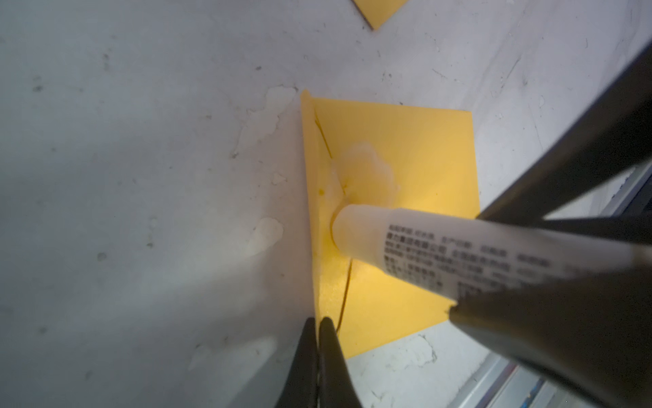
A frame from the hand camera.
Query: Between pixel (77, 326) and pixel (422, 313), which is at greater depth?
Result: pixel (422, 313)
Query: Between pixel (343, 130) and the table at (141, 159), which is at greater depth?
Result: pixel (343, 130)
Query: Between pixel (523, 66) and pixel (266, 339), which is at greater depth?
Result: pixel (523, 66)
Query: what is distance of pixel (250, 72) to the camera
Result: 94 mm
Query: What's the distance from my viewpoint to pixel (181, 279)?
Result: 82 mm
Query: What distance is there between pixel (343, 130) and the table at (141, 159)?
Result: 79 mm
